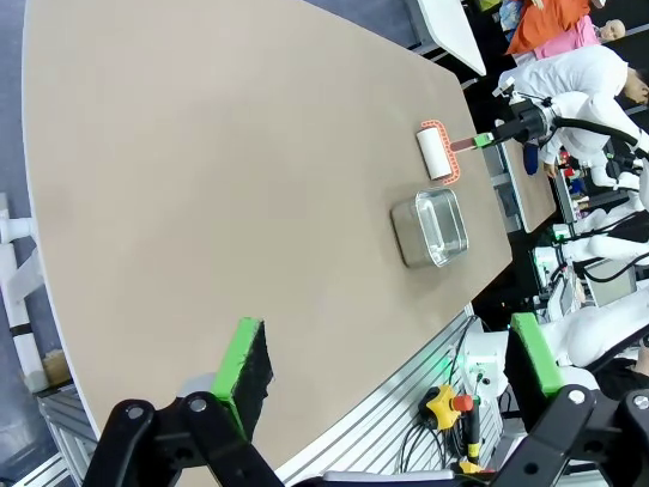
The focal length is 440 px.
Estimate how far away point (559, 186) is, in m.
3.89
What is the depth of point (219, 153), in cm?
43.6
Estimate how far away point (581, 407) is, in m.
0.09
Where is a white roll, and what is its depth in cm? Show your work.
Location: (429, 140)
Edge pixels: (426, 130), (442, 177)
Apparent size = √((442 - 426)² + (177 - 130)²) = 50 px
Real size ≈ 10.2 cm
Distance from the camera = focal length × real size / apparent size = 440 × 10.2 / 50 = 89.8 cm
